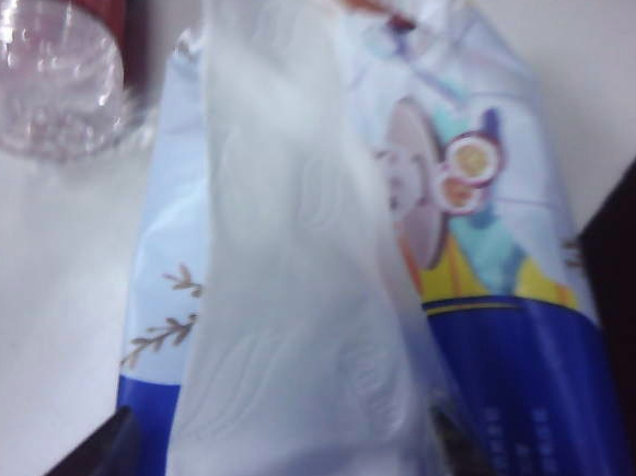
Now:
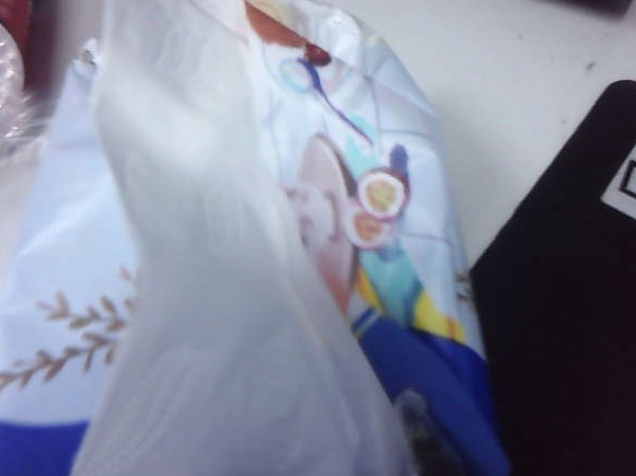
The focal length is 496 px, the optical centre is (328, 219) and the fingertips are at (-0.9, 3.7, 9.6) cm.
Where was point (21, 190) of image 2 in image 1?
[129, 177]
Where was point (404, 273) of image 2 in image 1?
[502, 239]
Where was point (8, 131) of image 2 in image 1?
[113, 124]
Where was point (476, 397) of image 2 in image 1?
[590, 363]
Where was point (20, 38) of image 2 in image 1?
[118, 37]
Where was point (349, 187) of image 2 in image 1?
[437, 152]
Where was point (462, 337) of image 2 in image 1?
[573, 303]
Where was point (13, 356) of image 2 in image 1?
[147, 323]
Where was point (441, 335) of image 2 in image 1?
[550, 302]
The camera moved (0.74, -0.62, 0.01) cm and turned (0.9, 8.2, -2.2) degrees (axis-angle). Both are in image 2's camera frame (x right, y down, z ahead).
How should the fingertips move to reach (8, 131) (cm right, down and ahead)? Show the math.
In image 1: (113, 124)
Lens distortion: small
With the camera's turn undone = (113, 124) rotated by (-0.9, -8.2, 2.2) degrees = (27, 115)
Disparity in x = 27 - 8 = 19 px
Pixels from centre = 27 - 328 = -301 px
Depth = (focal length × move right - pixels from centre × move ahead) / disparity = (496 × 0.74 - (-301) × 0.01) / 19 = (367.04 - (-3.01)) / 19 = 370.05 / 19 = 19.5 cm
Right of the camera = (x - centre x) × depth / focal length = (8 - 328) × 19.5 / 496 = -12.6 cm
Down from the camera = (y - centre y) × depth / focal length = (131 - 219) × 19.5 / 496 = -3.5 cm
Offset = (right, down, depth) - fingertips = (-12.6, -3.5, 19.5) - (-0.9, 3.7, 9.6) = (-11.7, -7.2, 9.9) cm
Between the fingers? no
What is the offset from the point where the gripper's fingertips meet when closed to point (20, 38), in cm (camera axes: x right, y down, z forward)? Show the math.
In image 1: (118, 37)
Lens distortion: small
With the camera's turn undone = (118, 37) rotated by (-0.9, -8.2, 2.2) degrees = (38, 23)
Disparity in x = 38 - 20 = 18 px
Pixels from centre = 38 - 328 = -290 px
Depth = (focal length × move right - pixels from centre × move ahead) / disparity = (496 × 0.74 - (-290) × 0.01) / 18 = (367.04 - (-2.9)) / 18 = 369.94 / 18 = 20.6 cm
Right of the camera = (x - centre x) × depth / focal length = (20 - 328) × 20.6 / 496 = -12.8 cm
Down from the camera = (y - centre y) × depth / focal length = (38 - 219) × 20.6 / 496 = -7.5 cm
Offset = (right, down, depth) - fingertips = (-12.8, -7.5, 20.6) - (-0.9, 3.7, 9.6) = (-11.9, -11.2, 11.0) cm
Between the fingers? no
